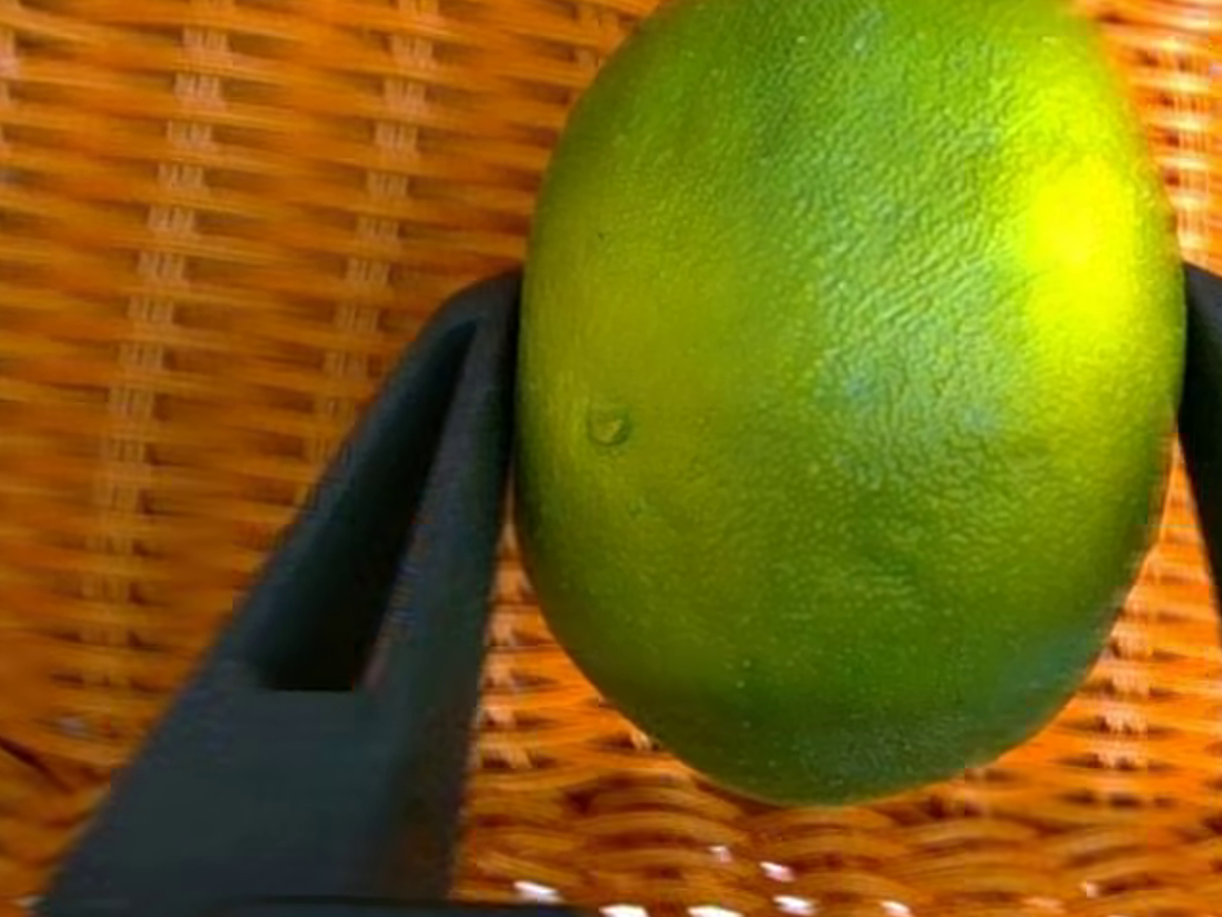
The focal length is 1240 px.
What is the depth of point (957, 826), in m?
0.18
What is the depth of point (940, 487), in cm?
9.4
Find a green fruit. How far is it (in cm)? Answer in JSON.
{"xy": [851, 311], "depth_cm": 9.3}
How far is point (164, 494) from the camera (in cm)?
15.9
